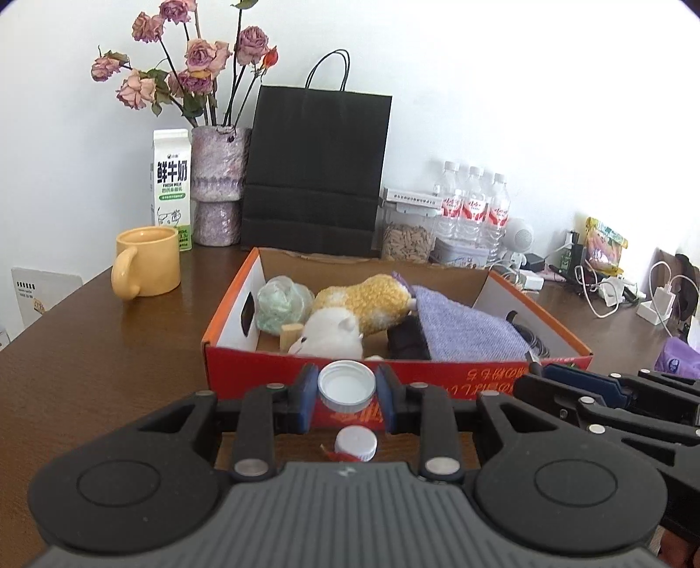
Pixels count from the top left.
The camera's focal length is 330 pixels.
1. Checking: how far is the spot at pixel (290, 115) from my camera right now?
Somewhere near 53.3 centimeters.
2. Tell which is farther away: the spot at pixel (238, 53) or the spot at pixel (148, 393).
The spot at pixel (238, 53) lies farther out.
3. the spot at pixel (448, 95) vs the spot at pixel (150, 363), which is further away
The spot at pixel (448, 95) is farther.
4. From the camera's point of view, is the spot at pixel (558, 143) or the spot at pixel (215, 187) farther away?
The spot at pixel (558, 143), by depth.
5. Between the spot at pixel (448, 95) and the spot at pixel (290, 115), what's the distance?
roughly 35.6 centimeters
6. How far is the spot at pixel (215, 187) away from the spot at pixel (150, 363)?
roughly 39.7 centimeters
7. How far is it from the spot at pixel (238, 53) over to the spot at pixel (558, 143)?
approx 76.0 centimeters
